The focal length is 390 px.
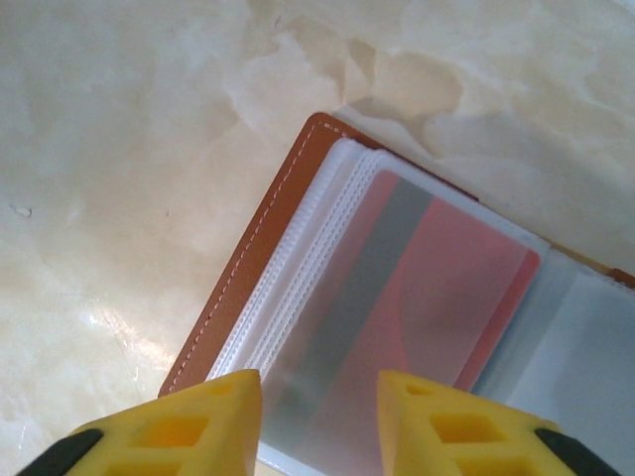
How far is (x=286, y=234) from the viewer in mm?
122

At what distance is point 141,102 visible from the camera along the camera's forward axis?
4.93 inches

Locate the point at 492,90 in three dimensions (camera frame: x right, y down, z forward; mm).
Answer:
(56, -48, 123)

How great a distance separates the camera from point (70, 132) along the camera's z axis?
12.6cm

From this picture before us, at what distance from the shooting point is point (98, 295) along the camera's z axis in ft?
0.41

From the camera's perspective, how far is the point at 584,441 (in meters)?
0.12

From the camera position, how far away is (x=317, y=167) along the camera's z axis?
124 millimetres

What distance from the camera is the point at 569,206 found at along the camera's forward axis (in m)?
0.12

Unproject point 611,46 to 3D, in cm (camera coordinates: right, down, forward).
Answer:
(9.3, -6.2, 12.3)

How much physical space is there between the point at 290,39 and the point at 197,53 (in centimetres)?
3.0

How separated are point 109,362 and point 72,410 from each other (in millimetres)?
20

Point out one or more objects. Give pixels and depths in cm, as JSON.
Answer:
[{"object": "brown leather card holder", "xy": [250, 260], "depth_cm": 12.4}, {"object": "red credit card", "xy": [448, 288], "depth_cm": 10.7}]

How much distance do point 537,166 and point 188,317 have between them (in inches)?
4.80

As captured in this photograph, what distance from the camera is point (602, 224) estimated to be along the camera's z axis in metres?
0.12

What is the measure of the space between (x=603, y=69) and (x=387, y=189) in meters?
0.09
